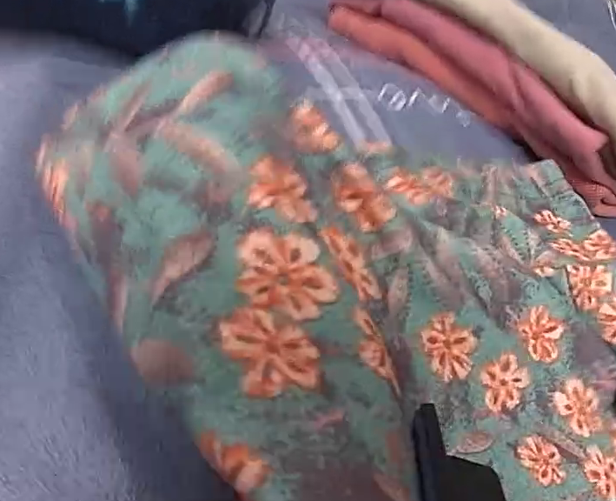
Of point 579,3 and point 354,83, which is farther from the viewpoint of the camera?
point 579,3

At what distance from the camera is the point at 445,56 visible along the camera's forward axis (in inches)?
12.91

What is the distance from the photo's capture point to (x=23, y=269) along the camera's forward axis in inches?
4.87

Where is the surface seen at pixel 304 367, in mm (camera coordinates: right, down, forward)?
(-1, 21, 95)

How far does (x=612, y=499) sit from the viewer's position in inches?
5.10

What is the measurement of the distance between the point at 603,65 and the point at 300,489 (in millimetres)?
273

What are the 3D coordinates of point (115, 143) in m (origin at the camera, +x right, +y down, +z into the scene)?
(-0.046, -0.026, 0.120)

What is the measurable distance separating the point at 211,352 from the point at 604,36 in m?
0.783

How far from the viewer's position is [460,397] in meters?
0.136

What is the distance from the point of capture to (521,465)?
128 mm

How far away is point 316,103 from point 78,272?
0.455 ft

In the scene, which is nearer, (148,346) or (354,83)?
(148,346)

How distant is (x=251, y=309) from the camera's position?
0.099 metres

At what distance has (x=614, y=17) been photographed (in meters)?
0.672

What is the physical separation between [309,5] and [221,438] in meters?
0.393

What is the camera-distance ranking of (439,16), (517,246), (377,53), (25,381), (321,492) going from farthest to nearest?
(377,53) → (439,16) → (517,246) → (25,381) → (321,492)

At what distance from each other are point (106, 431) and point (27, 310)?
0.036 m

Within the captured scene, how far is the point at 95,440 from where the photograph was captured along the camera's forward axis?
0.356 ft

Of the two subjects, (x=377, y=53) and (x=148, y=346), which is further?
(x=377, y=53)

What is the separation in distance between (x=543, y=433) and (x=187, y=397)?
104 millimetres

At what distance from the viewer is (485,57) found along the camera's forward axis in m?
0.295

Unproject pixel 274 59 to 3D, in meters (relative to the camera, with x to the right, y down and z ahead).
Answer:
(-0.018, -0.094, 0.252)

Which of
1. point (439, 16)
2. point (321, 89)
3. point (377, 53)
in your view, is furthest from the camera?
point (377, 53)
